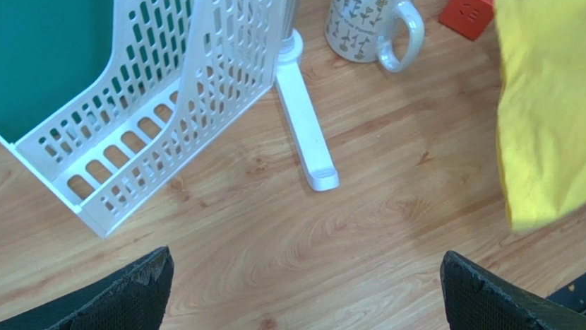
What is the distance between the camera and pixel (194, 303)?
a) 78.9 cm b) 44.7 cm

b)

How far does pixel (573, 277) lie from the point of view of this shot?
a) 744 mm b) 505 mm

b)

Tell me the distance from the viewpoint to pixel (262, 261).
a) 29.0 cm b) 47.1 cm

b)

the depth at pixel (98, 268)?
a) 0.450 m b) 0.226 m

a)

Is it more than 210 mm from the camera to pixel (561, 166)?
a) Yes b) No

a)

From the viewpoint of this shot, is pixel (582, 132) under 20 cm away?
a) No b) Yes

a)

